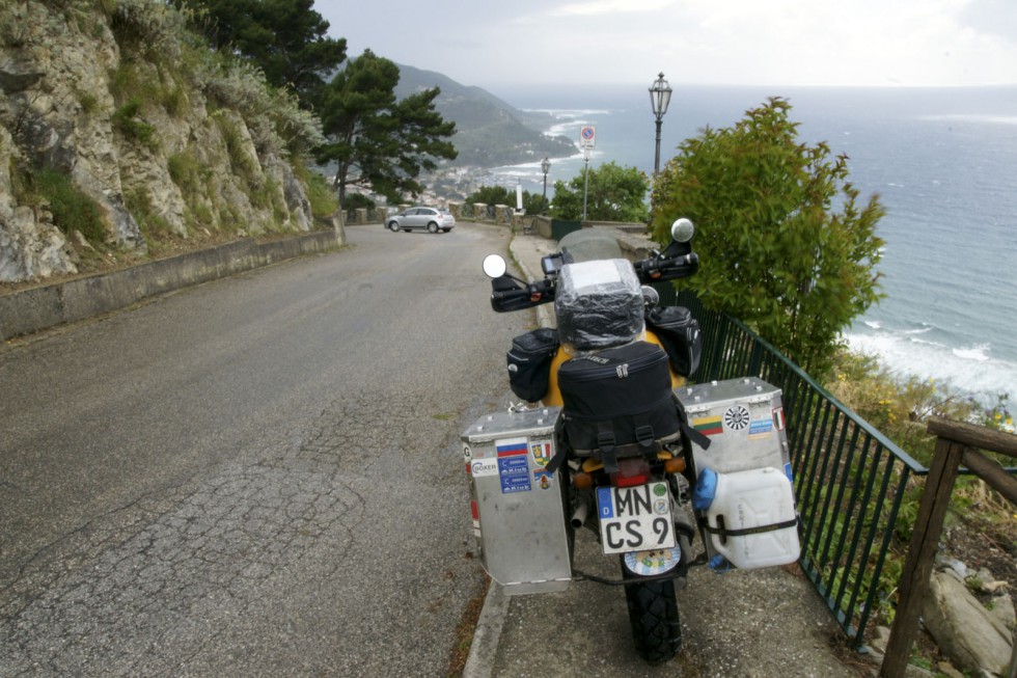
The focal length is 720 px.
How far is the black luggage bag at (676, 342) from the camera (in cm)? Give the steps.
Endpoints: (653, 308), (693, 373)
Real size ≈ 39.1 cm
Size in pixels = √((693 − 653)² + (373 − 308)²) = 76 px
Depth = focal length × real size ÷ size in pixels = 720 × 39.1 ÷ 76 = 370.4 cm
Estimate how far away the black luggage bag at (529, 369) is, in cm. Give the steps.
Endpoints: (545, 327), (527, 402)
Real size ≈ 39.4 cm
Size in pixels = √((545 − 527)² + (402 − 327)²) = 77 px
Depth = focal length × real size ÷ size in pixels = 720 × 39.4 ÷ 77 = 368.4 cm
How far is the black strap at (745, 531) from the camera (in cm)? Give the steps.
Endpoints: (701, 523), (799, 525)
Real size ≈ 40.4 cm
Size in pixels = √((799 − 701)² + (525 − 523)²) = 98 px
Depth = focal length × real size ÷ size in pixels = 720 × 40.4 ÷ 98 = 296.8 cm
